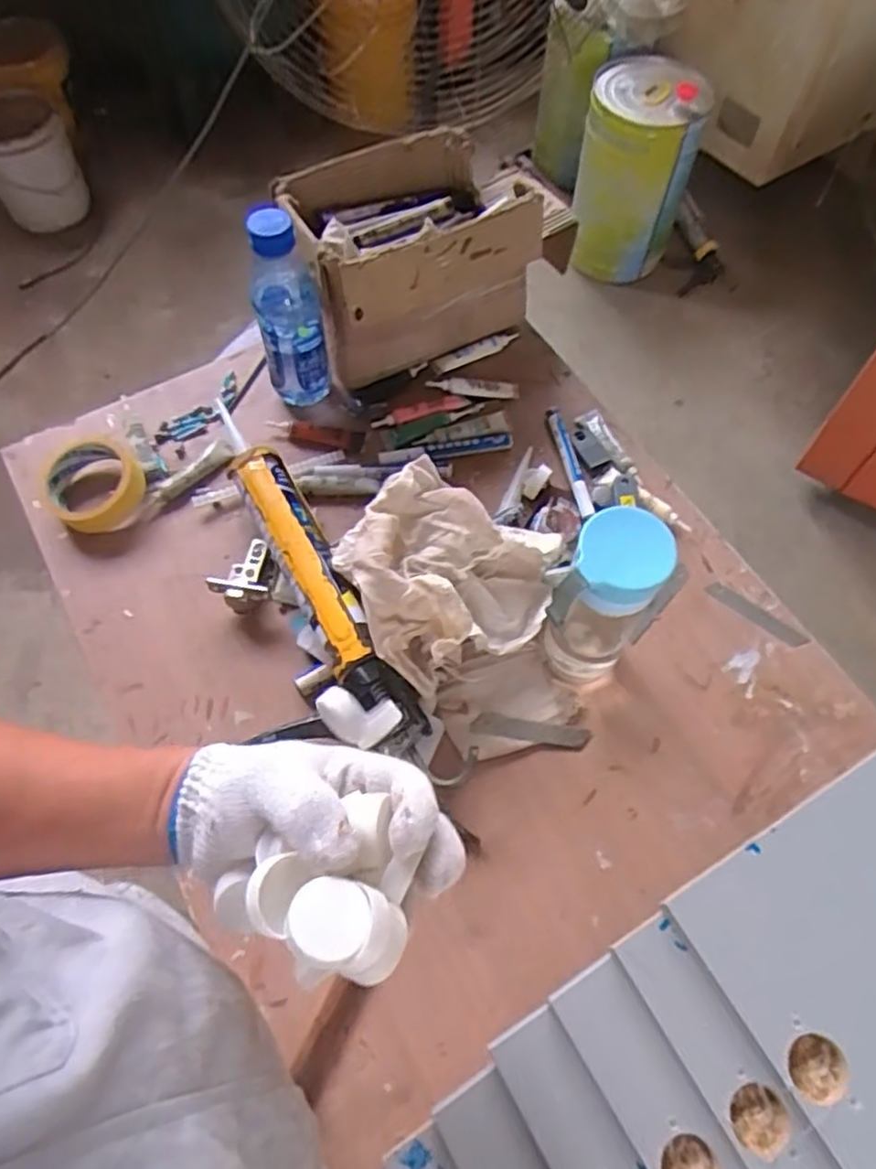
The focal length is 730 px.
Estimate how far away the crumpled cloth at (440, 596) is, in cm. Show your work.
Endpoints: (365, 507), (534, 639)
Real span ≈ 18.9 cm
Span in pixels = sqrt((534 - 365)^2 + (639 - 507)^2) = 214 px
Distance = focal length * real span / span in pixels = 730 * 18.9 / 214 = 64.5 cm
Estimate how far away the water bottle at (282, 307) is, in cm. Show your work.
Endpoints: (261, 205), (312, 407)
Real span ≈ 20.6 cm
Span in pixels = sqrt((312 - 261)^2 + (407 - 205)^2) = 208 px
Distance = focal length * real span / span in pixels = 730 * 20.6 / 208 = 72.3 cm
